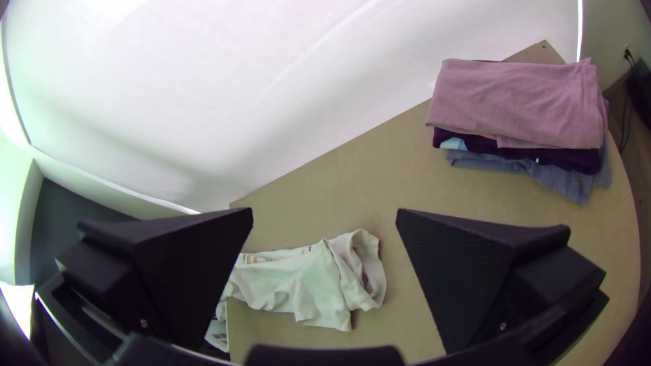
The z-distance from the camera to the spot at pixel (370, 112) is 57.5 centimeters.
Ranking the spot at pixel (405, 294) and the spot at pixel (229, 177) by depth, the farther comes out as the spot at pixel (229, 177).
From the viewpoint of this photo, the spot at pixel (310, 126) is 61.2 centimeters away.
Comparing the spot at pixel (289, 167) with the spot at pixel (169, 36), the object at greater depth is the spot at pixel (289, 167).
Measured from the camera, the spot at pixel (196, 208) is 110.6 centimeters away.
